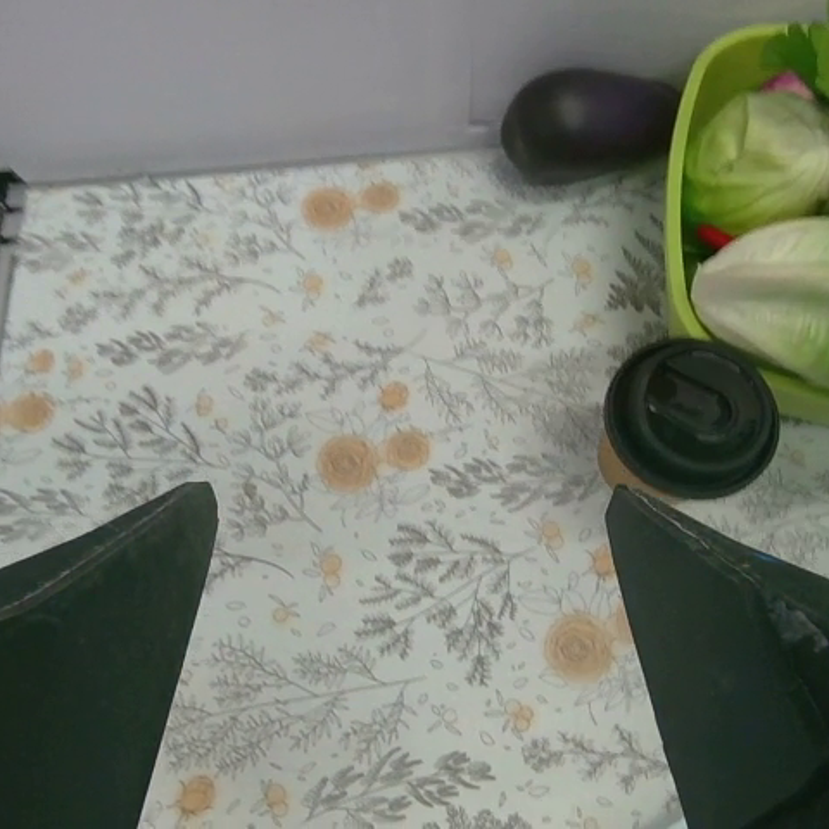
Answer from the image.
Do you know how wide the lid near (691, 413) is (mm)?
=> 85
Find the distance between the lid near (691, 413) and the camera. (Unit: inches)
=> 13.4
